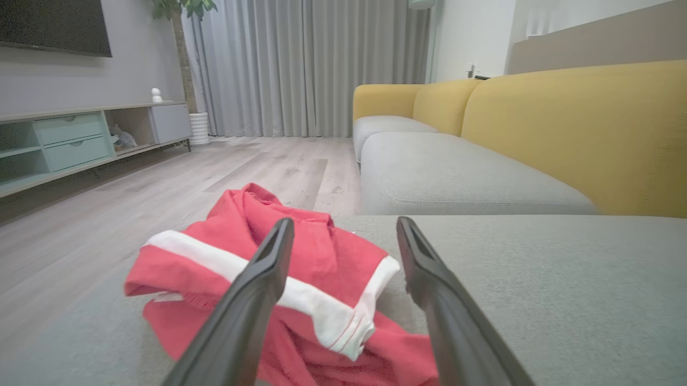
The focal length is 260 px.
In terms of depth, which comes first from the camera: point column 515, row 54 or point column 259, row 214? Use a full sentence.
Measured from the camera, the closer of point column 515, row 54 and point column 259, row 214 is point column 259, row 214.
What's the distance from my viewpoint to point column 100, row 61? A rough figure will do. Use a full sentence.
By my estimate, point column 100, row 61 is 196 centimetres from the camera.
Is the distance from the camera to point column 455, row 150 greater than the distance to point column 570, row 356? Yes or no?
Yes.
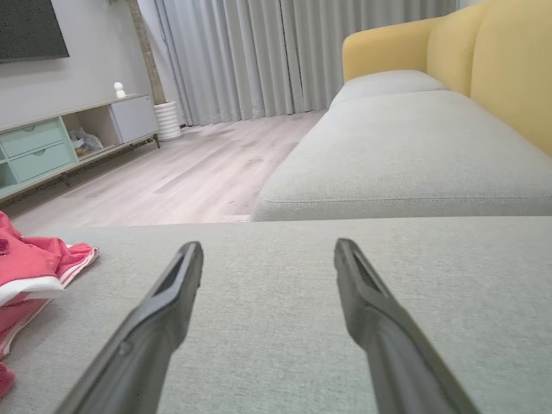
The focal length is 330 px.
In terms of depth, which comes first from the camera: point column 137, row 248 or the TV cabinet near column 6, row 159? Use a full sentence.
Measured from the camera, the closer of point column 137, row 248 and the TV cabinet near column 6, row 159 is point column 137, row 248.
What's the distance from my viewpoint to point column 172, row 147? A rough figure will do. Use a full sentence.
By my estimate, point column 172, row 147 is 297 centimetres from the camera.
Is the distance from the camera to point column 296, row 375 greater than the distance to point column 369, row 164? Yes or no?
No.
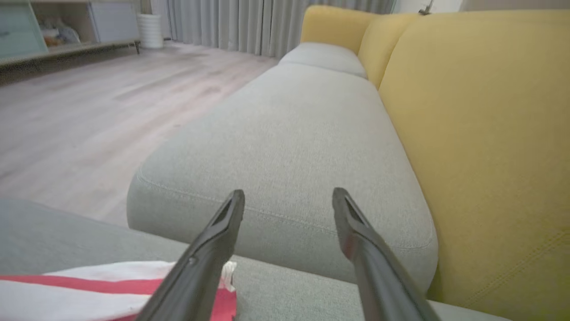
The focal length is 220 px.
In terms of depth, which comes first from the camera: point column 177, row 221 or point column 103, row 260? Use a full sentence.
Measured from the camera, the closer of point column 177, row 221 and point column 103, row 260 is point column 103, row 260.
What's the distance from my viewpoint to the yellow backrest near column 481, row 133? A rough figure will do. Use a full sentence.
By my estimate, the yellow backrest near column 481, row 133 is 37 centimetres from the camera.
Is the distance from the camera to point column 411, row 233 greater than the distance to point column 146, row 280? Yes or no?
Yes.
